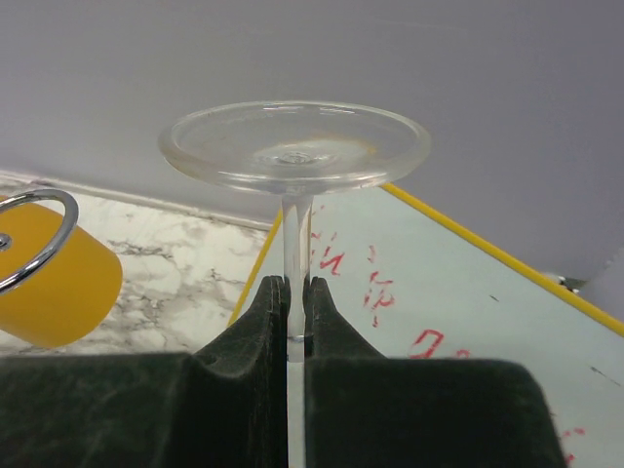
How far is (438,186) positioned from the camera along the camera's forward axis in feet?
1.493

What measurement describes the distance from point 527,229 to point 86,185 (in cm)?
65.3

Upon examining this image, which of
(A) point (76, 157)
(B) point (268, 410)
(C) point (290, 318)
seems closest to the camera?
(B) point (268, 410)

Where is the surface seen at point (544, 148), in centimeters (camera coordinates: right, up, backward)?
(23.2, 8.9, -38.2)

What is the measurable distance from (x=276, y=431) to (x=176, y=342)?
1.309 feet

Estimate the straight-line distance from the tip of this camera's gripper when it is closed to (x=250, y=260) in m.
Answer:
0.387

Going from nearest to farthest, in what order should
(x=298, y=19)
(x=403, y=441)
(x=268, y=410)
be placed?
1. (x=403, y=441)
2. (x=268, y=410)
3. (x=298, y=19)

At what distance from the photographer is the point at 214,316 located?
1.555ft

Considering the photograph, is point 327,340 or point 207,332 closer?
point 327,340

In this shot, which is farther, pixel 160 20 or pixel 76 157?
pixel 76 157

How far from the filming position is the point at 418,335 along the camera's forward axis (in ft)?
0.889

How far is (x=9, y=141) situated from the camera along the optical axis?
578mm

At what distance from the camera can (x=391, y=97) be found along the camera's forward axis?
14.88 inches

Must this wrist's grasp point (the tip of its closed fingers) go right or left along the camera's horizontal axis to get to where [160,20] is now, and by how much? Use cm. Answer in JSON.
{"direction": "left", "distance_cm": 14.6}

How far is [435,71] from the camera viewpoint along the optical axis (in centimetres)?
34.8

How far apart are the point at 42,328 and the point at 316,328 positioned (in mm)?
239

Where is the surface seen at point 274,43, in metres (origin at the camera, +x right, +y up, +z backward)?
(-0.039, 0.185, -0.363)

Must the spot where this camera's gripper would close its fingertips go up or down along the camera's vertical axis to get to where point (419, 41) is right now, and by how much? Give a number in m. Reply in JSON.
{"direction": "up", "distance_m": 0.190}

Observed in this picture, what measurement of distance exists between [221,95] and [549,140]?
34.5cm

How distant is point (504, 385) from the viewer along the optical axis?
32 mm

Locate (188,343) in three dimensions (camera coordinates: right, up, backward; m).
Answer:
(-0.150, -0.127, -0.451)

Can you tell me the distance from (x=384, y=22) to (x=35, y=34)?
0.381m

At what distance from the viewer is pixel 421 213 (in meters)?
0.263

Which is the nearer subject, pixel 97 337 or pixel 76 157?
pixel 97 337

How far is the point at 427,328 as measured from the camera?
0.267 metres

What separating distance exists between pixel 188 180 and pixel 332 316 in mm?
498

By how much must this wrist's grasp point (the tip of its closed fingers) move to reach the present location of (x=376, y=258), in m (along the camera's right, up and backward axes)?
(0.052, 0.003, -0.135)
